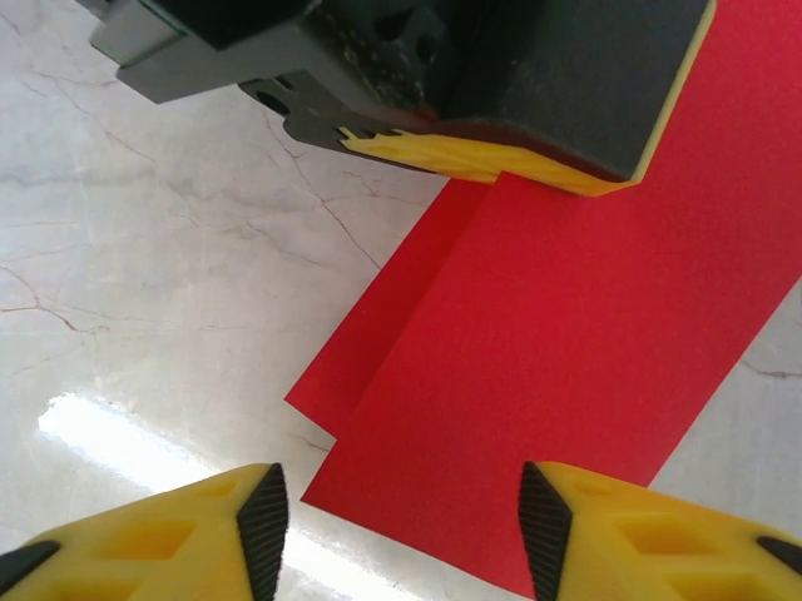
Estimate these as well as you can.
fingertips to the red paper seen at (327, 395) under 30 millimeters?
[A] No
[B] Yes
A
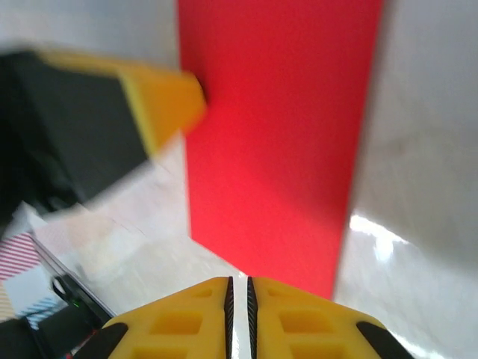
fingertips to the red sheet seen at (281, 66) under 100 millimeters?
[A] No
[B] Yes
B
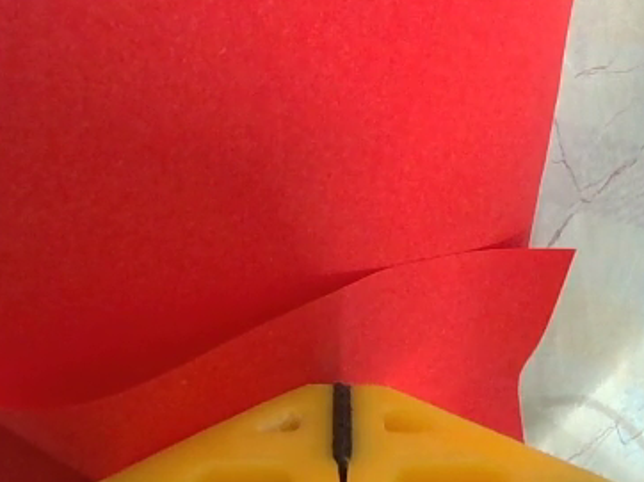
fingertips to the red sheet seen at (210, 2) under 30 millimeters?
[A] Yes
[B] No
B
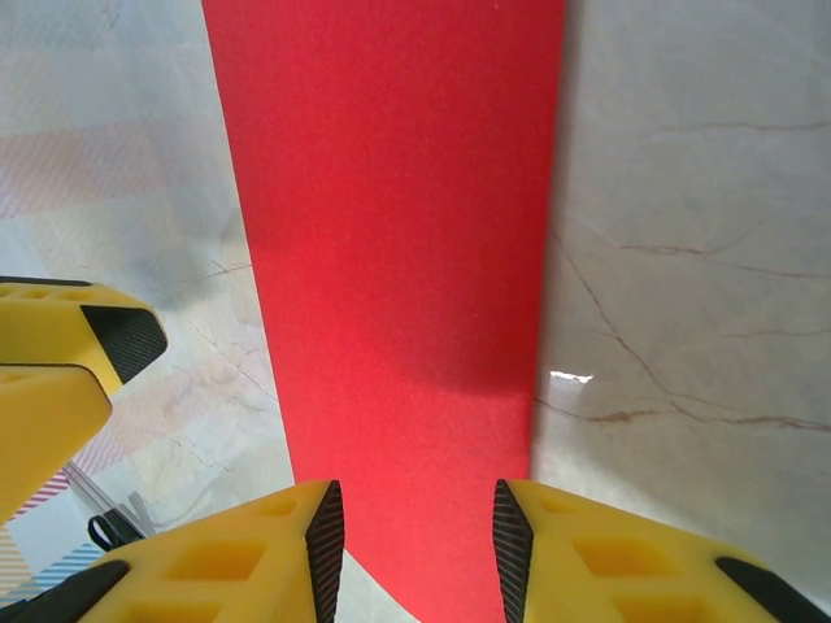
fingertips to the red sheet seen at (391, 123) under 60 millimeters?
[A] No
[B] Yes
A
